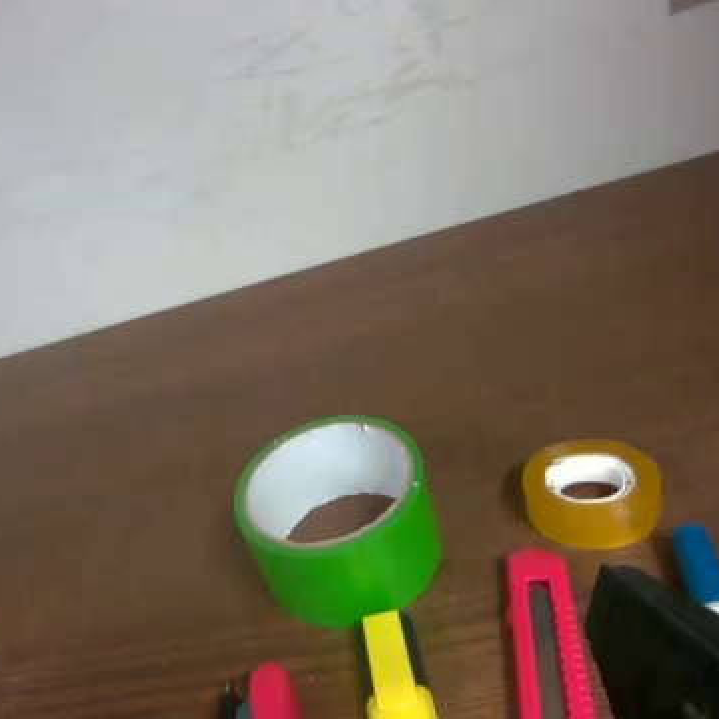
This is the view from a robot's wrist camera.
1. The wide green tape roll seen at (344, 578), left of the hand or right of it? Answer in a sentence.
With respect to the fingers, the wide green tape roll seen at (344, 578) is located on the right.
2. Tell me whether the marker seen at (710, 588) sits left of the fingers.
No
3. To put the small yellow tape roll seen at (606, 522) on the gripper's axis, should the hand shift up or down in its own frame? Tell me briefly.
You'd move down.
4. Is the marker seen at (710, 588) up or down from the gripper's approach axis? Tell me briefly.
Move down.
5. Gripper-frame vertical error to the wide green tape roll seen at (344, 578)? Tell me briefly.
The gripper should go 12.4 centimeters down.
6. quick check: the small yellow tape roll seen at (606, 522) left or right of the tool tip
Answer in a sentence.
To line up with the small yellow tape roll seen at (606, 522), the gripper must shift right.
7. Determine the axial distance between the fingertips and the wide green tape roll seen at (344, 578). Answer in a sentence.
The forward distance from the fingertips along the approach axis to the wide green tape roll seen at (344, 578) is 13.5 centimeters.
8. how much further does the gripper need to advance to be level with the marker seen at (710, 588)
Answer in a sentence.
Moving straight along its axis, the tool tip reaches the level of the marker seen at (710, 588) after 11.1 centimeters.
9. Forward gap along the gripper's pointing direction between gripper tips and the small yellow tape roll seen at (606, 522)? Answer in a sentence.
Ignoring sideways offset, the small yellow tape roll seen at (606, 522) is ahead of the fingertips along the gripper's pointing direction by 15.1 centimeters.
